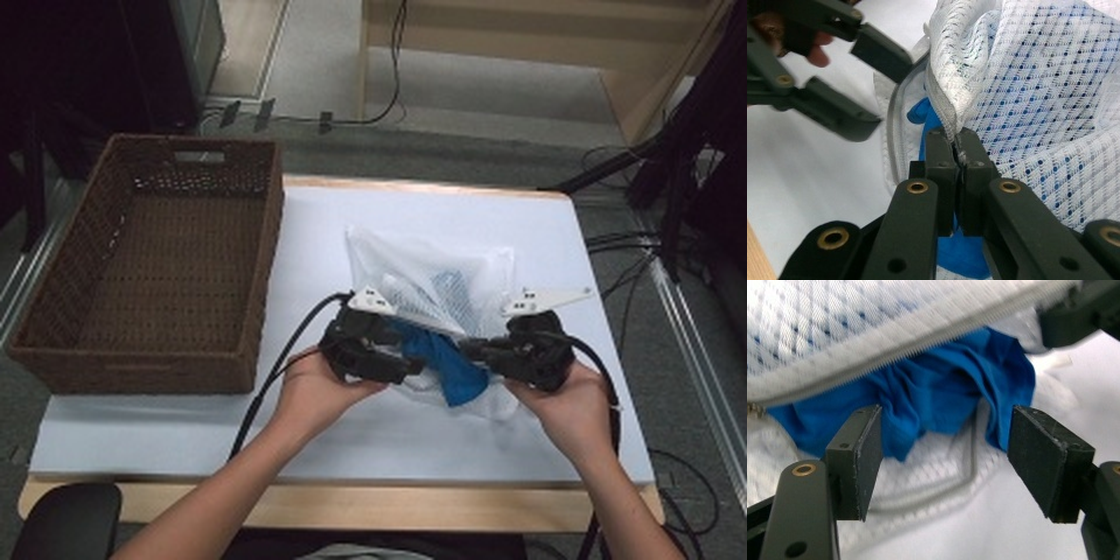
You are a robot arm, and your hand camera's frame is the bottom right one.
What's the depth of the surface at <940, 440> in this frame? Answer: Roughly 17.9 cm from the viewpoint.
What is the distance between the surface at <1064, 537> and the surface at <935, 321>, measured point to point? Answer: It comes to 16.8 cm.
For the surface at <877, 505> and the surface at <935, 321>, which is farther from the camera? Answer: It would be the surface at <877, 505>.
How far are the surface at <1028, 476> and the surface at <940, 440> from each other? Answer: Approximately 9.4 cm.
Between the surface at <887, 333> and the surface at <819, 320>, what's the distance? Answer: It's about 2.5 cm.
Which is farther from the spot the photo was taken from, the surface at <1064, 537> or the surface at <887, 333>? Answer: The surface at <1064, 537> is further away.
